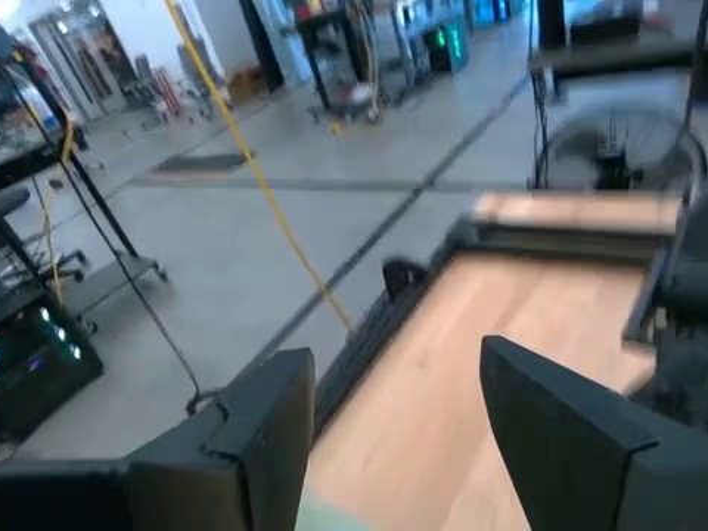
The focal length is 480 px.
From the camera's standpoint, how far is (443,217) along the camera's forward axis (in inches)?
100.36

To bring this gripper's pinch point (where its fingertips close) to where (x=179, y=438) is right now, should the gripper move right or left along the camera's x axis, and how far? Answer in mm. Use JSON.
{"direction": "left", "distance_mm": 32}

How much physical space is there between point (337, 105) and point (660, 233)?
432.1 centimetres

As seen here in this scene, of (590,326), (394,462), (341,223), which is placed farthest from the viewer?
(341,223)

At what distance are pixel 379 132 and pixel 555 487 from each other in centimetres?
406.2

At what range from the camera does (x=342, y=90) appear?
4.874 metres

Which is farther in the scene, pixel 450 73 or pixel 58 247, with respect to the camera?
pixel 450 73

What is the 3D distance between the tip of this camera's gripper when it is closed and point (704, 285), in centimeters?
19.5

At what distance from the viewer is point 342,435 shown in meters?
0.497

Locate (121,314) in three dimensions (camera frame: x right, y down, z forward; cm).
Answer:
(-131.5, 27.9, 267.3)

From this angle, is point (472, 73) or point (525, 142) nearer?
point (525, 142)

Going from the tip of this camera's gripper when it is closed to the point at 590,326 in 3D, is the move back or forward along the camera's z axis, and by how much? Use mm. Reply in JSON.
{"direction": "forward", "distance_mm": 414}

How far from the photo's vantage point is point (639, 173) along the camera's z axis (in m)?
1.677

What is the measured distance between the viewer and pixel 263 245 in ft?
9.473

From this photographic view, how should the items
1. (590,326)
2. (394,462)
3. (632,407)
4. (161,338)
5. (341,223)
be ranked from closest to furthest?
(632,407) → (394,462) → (590,326) → (161,338) → (341,223)

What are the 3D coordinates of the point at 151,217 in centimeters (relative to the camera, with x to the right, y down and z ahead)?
(-164.1, -38.8, 383.8)

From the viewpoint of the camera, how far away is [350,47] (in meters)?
4.593

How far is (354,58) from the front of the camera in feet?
15.234

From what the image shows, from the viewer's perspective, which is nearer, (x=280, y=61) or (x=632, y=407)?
(x=632, y=407)

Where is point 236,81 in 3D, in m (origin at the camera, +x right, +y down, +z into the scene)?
(-1.571, -2.456, 6.375)

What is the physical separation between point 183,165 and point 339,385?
4.821 meters

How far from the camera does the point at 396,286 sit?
2.305 ft

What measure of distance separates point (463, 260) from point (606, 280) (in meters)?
0.190

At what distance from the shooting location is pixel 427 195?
280.9 cm

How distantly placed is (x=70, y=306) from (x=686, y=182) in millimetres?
2926

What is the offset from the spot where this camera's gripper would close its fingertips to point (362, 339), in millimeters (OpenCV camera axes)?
(1, 73, 488)

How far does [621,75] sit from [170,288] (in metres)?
2.514
